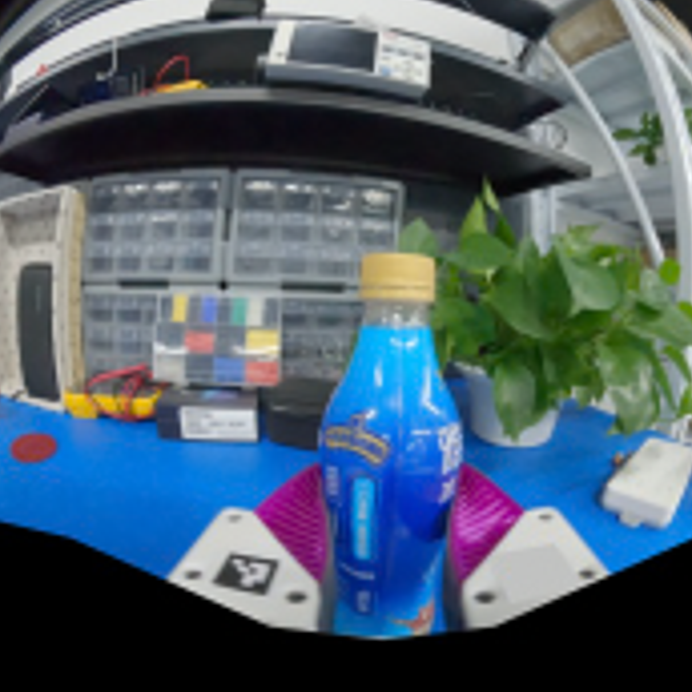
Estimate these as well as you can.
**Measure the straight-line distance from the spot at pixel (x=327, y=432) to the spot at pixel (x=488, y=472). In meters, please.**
0.340 m

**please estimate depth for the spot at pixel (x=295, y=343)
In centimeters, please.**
56.0 cm

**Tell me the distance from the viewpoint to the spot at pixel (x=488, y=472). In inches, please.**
14.8 in

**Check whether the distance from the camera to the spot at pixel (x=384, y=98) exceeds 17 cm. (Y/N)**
Y

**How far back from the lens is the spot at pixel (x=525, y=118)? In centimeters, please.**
64.5 cm

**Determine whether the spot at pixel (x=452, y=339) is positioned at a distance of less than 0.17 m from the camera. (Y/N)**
N

